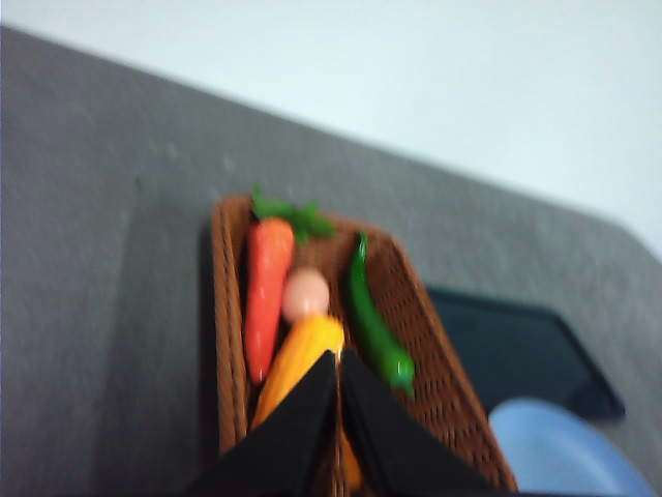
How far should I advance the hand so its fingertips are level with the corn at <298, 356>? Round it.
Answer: approx. 18 centimeters
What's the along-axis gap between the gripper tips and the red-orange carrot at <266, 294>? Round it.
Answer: approx. 23 centimeters
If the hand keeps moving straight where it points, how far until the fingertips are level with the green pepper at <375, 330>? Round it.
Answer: approx. 26 centimeters
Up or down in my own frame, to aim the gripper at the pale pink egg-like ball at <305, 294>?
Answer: down
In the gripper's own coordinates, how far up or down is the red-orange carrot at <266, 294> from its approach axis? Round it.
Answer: down: 9 centimeters
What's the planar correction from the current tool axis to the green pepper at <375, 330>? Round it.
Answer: right: 3 centimeters / down: 14 centimeters
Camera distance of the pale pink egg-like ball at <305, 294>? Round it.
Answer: approx. 39 centimeters
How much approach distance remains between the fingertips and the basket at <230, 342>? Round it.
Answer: approx. 16 centimeters
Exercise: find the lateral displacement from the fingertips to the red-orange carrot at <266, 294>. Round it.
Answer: left: 6 centimeters
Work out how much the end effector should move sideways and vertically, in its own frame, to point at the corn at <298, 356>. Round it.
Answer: left: 3 centimeters / down: 12 centimeters
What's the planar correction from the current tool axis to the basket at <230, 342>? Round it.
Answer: left: 7 centimeters / down: 9 centimeters
